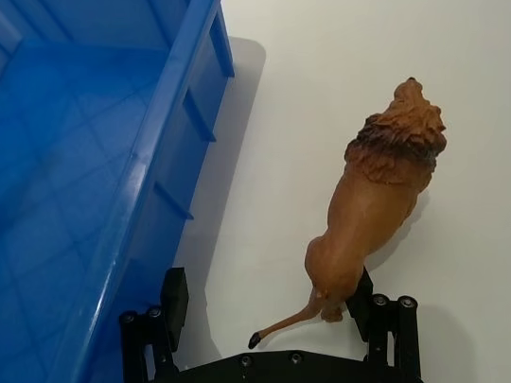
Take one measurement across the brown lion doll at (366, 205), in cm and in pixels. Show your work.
True size ≈ 10.4 cm
Opposite edges: (310, 319), (422, 95)
Size in pixels = √((422 - 310)² + (319 - 95)²) = 250 px
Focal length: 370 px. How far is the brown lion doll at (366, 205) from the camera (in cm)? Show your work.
Distance from the camera = focal length × true size / size in pixels = 370 × 10.4 / 250 = 15.4 cm
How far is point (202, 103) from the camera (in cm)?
20.0
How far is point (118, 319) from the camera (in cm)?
14.8
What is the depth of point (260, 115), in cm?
22.9
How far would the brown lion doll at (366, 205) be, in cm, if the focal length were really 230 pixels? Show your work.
Distance from the camera = focal length × true size / size in pixels = 230 × 10.4 / 250 = 9.6 cm
